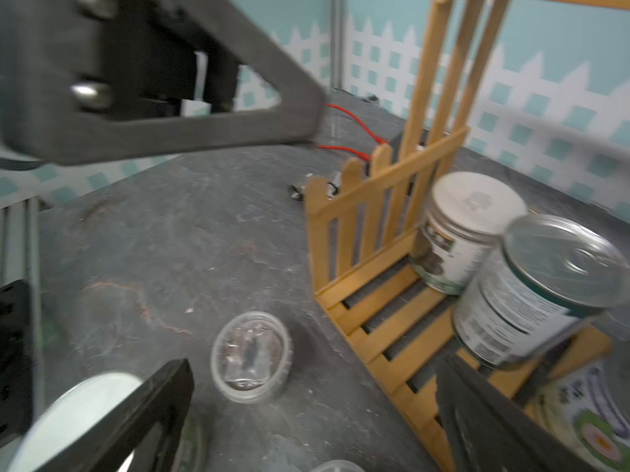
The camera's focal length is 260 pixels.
[INFO] the white-and-green labelled can seen at (555, 274) offset left or right of the gripper: Right 16.7cm.
[INFO] the white-lidded jar seen at (471, 207) lateral displacement relative to the gripper: Right 15.0cm.
[INFO] the white-lidded jar seen at (471, 207) offset from the jaw tips along pointing direction: 17.3cm.
[INFO] the white-and-green labelled can seen at (555, 274) distance along gripper axis: 8.9cm.
